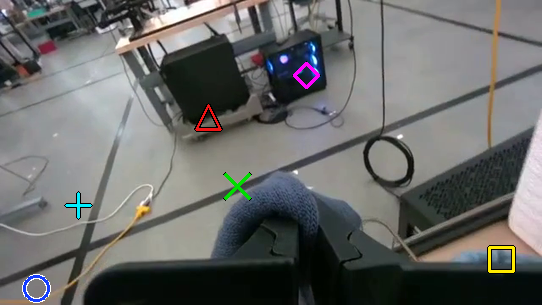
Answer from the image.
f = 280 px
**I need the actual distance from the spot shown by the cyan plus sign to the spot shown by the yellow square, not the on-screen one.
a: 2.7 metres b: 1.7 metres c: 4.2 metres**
a

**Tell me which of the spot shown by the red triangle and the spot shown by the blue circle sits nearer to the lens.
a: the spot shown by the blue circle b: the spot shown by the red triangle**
a

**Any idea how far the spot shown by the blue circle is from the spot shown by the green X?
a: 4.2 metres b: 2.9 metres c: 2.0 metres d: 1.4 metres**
d

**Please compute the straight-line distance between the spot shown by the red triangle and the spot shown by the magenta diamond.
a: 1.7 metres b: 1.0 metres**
b

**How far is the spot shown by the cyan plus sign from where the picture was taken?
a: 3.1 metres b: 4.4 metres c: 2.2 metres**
c

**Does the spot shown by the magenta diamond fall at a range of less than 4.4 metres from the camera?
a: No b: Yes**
b

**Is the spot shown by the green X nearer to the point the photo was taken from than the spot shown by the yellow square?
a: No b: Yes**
a

